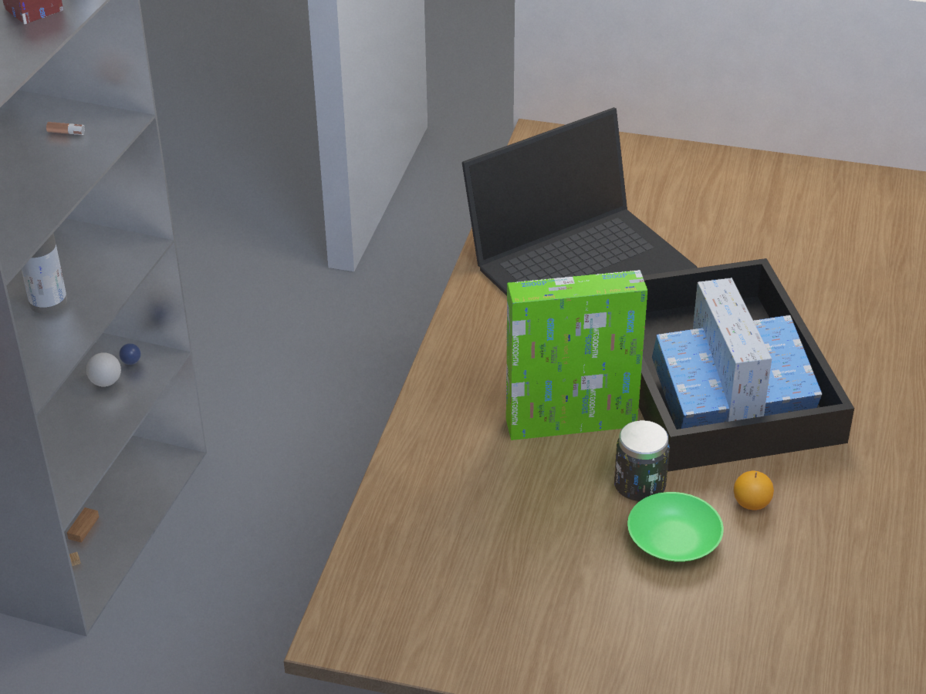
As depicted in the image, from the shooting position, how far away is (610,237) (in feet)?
10.085

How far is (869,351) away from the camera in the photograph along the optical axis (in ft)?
9.319

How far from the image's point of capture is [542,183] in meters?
3.024

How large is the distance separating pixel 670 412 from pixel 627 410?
88mm

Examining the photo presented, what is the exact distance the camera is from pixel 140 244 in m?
3.195

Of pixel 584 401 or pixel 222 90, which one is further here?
pixel 222 90

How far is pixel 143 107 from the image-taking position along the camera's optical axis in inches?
118.98

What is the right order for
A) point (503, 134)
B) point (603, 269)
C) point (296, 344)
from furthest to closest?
1. point (503, 134)
2. point (296, 344)
3. point (603, 269)

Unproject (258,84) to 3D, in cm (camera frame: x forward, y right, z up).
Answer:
(472.5, -57.6, 74.1)

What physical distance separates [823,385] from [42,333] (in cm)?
136.6

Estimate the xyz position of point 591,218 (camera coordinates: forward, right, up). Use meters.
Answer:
(3.110, 0.238, 0.238)

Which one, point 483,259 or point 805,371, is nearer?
point 805,371

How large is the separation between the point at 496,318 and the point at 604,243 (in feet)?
0.932

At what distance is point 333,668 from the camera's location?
2.328m

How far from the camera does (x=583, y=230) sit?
309.5 cm

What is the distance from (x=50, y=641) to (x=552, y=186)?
1.278 m

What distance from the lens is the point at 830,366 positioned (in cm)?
281.1
